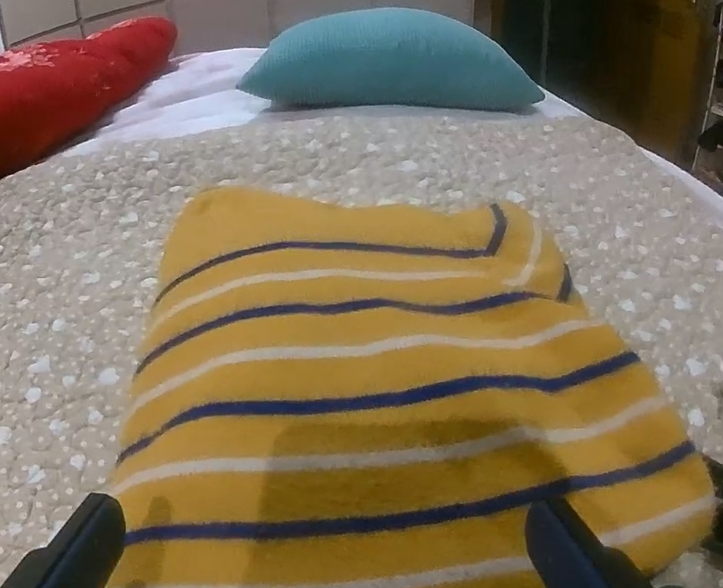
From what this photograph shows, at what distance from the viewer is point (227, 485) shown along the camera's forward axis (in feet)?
0.460

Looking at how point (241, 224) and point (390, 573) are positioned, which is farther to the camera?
point (241, 224)

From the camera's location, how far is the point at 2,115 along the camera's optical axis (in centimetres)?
51.6

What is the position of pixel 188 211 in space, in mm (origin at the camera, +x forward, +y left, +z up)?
(335, 128, 64)

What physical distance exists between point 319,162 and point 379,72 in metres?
0.273

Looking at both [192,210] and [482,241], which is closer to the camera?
[482,241]

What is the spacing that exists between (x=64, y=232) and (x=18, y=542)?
33.8cm

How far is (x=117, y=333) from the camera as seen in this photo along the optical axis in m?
0.292

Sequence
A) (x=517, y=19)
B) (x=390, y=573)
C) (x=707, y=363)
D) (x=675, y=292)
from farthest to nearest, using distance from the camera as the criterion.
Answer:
(x=517, y=19)
(x=675, y=292)
(x=707, y=363)
(x=390, y=573)

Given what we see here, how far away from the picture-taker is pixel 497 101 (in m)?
0.685

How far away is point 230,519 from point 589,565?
105 mm

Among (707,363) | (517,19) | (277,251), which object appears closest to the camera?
(277,251)

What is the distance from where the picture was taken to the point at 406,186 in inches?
17.36

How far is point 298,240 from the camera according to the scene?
0.237 metres

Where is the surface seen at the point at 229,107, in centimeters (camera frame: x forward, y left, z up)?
(77.8, 22.7, 33.9)

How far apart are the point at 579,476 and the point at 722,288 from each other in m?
0.310

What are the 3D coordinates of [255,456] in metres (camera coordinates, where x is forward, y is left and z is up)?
(0.149, 0.035, -0.054)

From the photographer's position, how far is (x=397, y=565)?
0.124m

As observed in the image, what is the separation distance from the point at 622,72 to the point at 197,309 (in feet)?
8.275

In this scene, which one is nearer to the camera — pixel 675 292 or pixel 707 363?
pixel 707 363

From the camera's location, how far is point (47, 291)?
1.116ft

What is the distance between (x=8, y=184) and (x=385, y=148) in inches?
19.46

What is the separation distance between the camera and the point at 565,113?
0.724 metres
